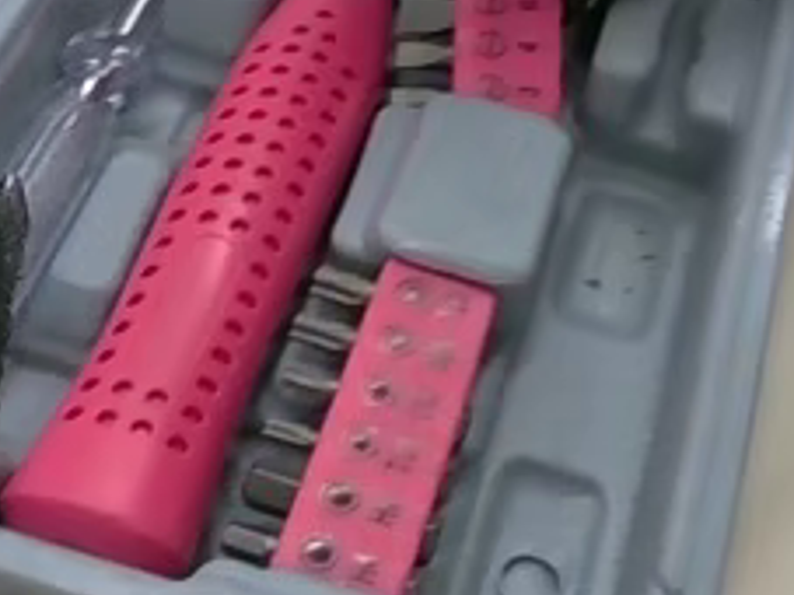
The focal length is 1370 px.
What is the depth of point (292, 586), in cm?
15.4
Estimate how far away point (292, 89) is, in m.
0.194
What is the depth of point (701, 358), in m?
0.187
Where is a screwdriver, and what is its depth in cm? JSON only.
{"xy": [117, 481], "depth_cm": 15.7}
